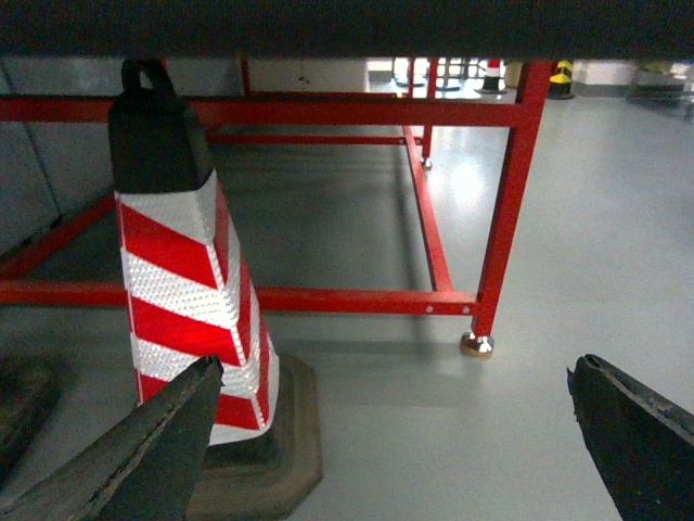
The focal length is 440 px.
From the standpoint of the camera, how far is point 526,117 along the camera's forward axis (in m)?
0.732

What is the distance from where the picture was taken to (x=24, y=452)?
78.4 centimetres

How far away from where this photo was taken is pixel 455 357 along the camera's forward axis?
3.303 feet

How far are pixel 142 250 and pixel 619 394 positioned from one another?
0.566 meters

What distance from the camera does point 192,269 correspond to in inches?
22.30

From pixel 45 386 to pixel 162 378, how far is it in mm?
410

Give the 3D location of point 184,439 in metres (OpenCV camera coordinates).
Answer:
(-0.032, 0.032, 0.082)

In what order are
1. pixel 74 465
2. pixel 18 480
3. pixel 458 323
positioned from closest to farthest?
pixel 74 465, pixel 18 480, pixel 458 323

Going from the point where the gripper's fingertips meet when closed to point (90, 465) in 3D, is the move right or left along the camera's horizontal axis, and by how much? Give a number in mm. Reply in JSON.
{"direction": "left", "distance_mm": 49}

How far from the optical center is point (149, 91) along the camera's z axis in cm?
50.3

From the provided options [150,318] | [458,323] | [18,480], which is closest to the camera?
[150,318]

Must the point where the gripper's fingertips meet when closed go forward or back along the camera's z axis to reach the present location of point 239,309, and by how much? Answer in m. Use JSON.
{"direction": "forward", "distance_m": 0.536}

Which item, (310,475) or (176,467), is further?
(310,475)

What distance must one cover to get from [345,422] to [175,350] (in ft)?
1.264

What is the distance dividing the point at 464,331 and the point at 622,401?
3.399ft

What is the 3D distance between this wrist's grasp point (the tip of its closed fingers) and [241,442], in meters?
0.679

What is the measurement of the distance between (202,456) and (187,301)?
52.9 cm

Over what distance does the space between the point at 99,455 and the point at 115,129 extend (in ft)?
1.708

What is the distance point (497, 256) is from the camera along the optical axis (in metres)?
0.887

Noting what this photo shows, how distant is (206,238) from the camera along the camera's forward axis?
0.555m

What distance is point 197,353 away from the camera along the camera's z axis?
24.28 inches

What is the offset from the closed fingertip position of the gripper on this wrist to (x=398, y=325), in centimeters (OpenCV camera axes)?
(10.4, 12.1, 100.7)

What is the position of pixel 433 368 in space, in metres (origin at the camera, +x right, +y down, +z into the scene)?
(0.179, 0.226, 0.979)

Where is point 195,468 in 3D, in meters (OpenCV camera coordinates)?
(-0.033, 0.041, 0.089)

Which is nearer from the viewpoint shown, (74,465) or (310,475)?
(74,465)

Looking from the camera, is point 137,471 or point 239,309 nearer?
point 137,471

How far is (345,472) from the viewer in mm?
757
